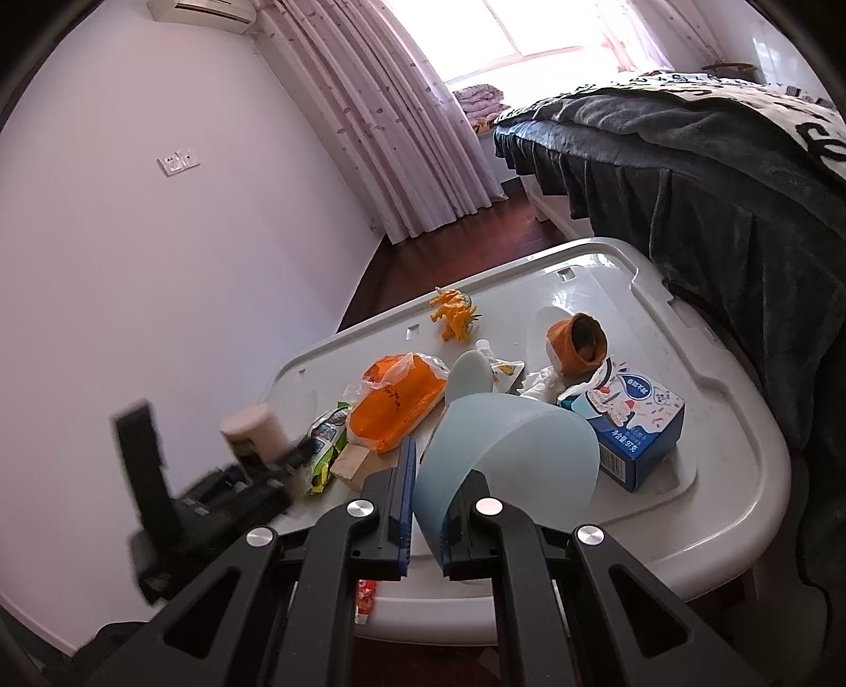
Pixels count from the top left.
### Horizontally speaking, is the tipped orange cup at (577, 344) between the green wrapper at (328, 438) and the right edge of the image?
Yes.

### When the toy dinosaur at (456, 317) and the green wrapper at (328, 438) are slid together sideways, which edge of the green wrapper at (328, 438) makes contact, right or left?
Right.

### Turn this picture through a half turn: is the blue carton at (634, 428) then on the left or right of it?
Left.

